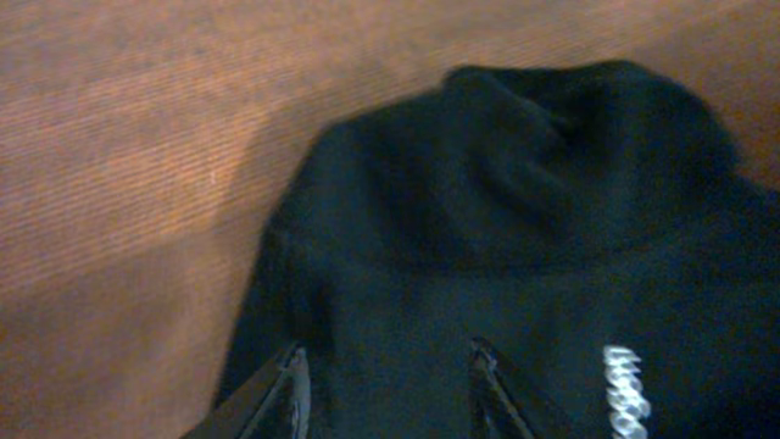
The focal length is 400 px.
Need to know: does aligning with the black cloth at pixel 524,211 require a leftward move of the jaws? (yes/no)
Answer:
No
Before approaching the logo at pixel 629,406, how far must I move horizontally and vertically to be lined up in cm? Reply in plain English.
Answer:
Shift 8.5 centimetres to the right and 4.8 centimetres down.
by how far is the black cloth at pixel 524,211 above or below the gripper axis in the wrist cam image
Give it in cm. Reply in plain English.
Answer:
The black cloth at pixel 524,211 is 1.1 centimetres up.
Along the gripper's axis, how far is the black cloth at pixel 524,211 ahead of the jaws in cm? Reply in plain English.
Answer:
Approx. 6.2 centimetres.
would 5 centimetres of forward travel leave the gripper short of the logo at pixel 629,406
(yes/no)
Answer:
No
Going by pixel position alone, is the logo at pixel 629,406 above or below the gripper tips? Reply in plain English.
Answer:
The logo at pixel 629,406 appears below the gripper tips in the photo.
